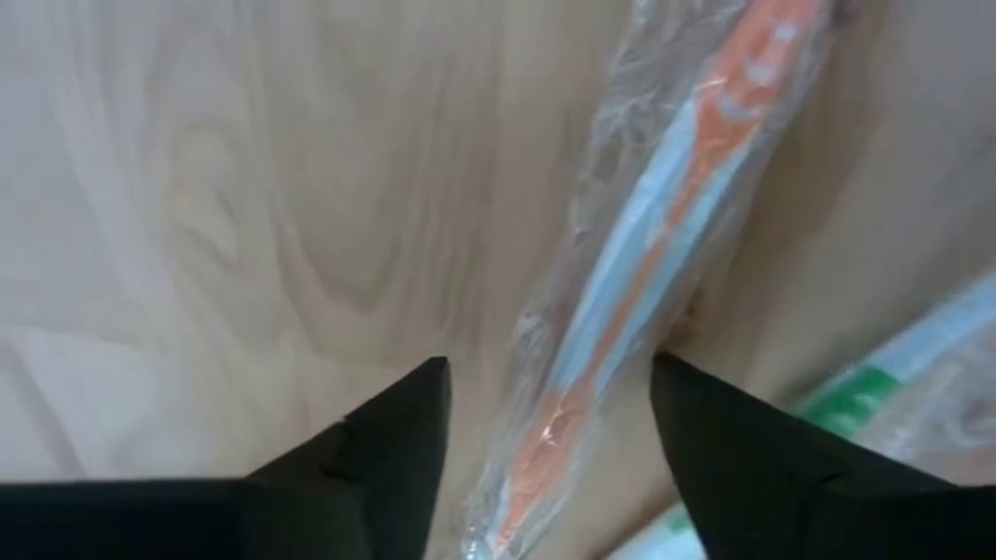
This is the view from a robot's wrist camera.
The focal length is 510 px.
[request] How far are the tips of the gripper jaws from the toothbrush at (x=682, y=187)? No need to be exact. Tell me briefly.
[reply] I'd put it at 5 centimetres.
